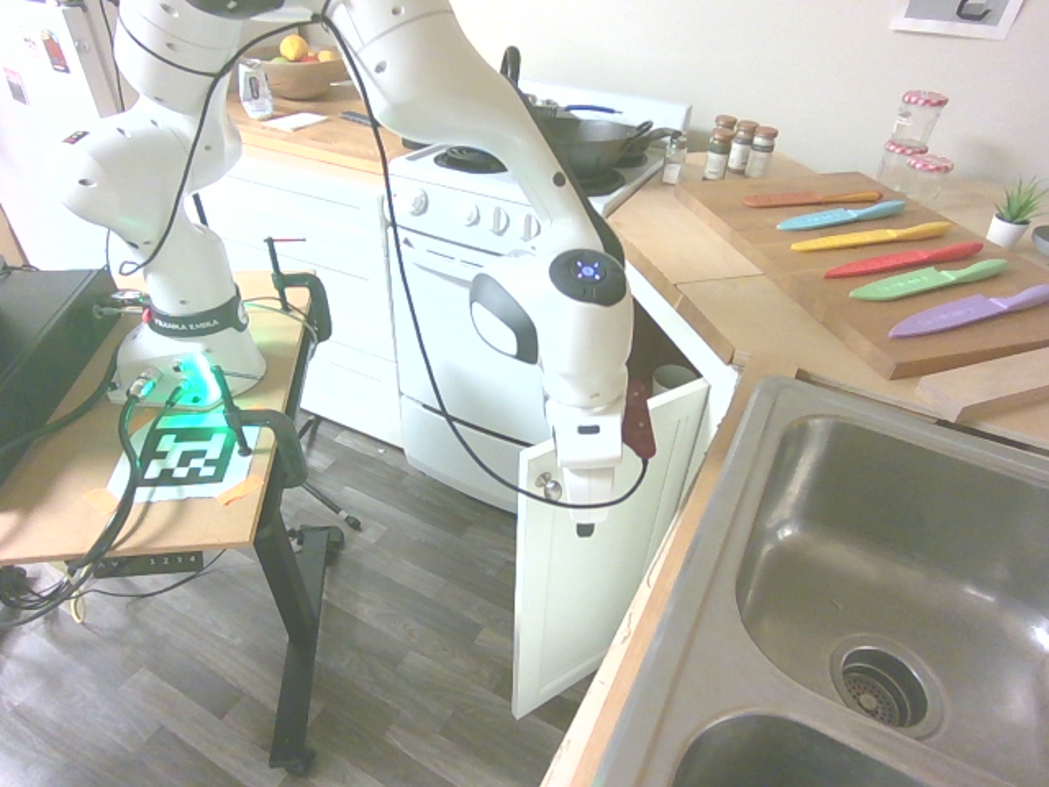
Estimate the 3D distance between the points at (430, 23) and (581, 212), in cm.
22.2
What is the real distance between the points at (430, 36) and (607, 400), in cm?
35.6
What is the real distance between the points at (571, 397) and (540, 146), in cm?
25.0
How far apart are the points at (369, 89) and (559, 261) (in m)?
0.225
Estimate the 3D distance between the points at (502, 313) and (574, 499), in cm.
19.6
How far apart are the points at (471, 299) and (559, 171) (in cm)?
15.9
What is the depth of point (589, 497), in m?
0.639
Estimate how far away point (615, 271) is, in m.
0.564
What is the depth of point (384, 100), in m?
0.564
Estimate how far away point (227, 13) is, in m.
0.553
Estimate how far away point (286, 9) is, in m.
0.582
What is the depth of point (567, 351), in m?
0.580
